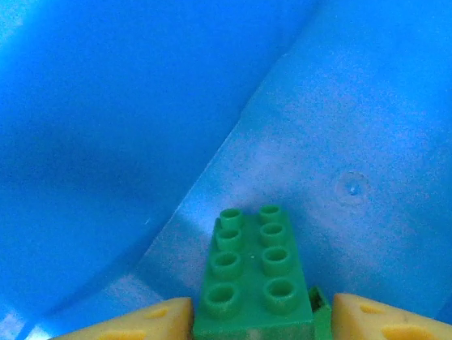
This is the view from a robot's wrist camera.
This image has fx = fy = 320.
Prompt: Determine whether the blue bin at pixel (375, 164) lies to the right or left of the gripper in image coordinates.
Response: Right

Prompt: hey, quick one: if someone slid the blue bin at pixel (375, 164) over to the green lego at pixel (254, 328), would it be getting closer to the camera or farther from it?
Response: Closer

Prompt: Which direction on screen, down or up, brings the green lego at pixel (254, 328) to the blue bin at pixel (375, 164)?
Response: Up

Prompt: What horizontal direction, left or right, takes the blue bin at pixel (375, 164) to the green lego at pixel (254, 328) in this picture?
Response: Left

